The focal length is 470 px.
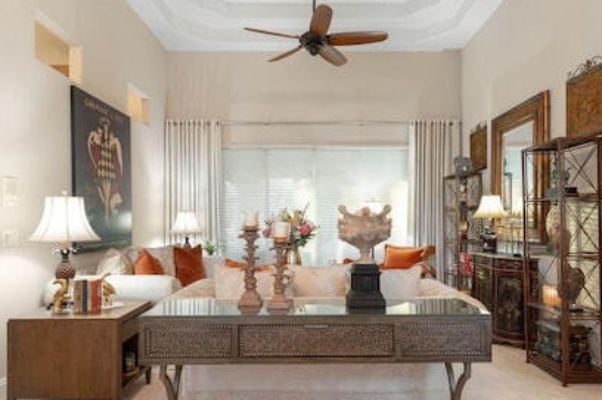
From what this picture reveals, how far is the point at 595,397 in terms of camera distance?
3.13 metres

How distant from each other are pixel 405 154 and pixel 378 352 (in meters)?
5.25

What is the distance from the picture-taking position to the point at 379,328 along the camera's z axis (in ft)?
6.75

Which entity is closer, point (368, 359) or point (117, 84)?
point (368, 359)

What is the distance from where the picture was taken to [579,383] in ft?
11.1

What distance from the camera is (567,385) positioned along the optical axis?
3.36 meters

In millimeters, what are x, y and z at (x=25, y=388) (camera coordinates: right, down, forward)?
(-1703, 1173, 2899)

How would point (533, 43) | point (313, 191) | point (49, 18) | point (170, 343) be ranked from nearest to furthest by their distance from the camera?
1. point (170, 343)
2. point (49, 18)
3. point (533, 43)
4. point (313, 191)

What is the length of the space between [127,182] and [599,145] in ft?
15.1

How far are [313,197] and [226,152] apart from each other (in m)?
1.46

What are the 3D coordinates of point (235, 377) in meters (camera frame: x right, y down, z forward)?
(-0.36, 0.98, 2.56)

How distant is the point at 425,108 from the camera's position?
6.99 m

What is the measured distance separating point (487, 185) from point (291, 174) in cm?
275

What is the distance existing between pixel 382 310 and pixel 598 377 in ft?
7.69

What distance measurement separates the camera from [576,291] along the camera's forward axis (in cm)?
362

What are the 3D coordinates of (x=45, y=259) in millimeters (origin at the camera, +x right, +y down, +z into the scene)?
(-2029, 472, 3742)

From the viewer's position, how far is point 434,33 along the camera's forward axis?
6.45 meters

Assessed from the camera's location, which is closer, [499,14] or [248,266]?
[248,266]

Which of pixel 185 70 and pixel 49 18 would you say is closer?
pixel 49 18

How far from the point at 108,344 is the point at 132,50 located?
3936 mm

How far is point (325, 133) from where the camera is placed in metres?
6.98

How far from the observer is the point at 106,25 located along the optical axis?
4.97 m

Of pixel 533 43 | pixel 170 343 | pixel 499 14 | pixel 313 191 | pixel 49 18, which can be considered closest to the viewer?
pixel 170 343
